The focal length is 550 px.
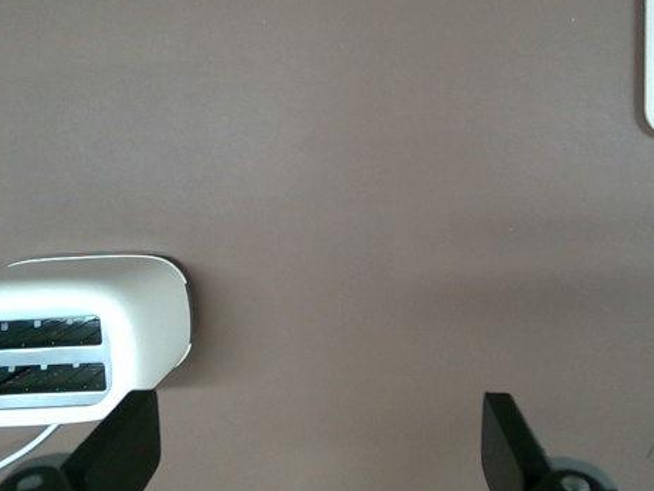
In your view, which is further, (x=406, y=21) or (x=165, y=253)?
(x=165, y=253)

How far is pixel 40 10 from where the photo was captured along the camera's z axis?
24.36 inches

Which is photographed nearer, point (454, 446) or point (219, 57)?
point (219, 57)

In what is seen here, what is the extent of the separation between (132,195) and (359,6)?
0.335 metres

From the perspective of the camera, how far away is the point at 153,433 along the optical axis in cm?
15.6

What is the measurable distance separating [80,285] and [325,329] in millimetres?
270

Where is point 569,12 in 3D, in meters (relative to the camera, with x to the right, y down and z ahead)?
(0.272, -0.261, 0.587)

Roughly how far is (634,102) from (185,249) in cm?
54.0

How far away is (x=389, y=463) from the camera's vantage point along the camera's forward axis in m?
0.663

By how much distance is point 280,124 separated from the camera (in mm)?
620

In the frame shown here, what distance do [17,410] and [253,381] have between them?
242 mm

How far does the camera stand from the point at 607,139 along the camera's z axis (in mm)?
602

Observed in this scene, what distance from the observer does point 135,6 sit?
24.11 inches

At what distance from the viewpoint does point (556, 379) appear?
0.639 m

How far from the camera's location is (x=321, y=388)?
0.656m

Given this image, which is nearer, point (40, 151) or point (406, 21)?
point (406, 21)

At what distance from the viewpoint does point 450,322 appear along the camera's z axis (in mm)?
638

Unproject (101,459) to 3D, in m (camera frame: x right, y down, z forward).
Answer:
(-0.049, 0.046, 0.124)

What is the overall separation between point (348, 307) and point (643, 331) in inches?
13.63

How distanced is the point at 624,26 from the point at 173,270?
1.895 feet

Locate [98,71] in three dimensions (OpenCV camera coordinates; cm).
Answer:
(-25.8, -19.7, 62.4)
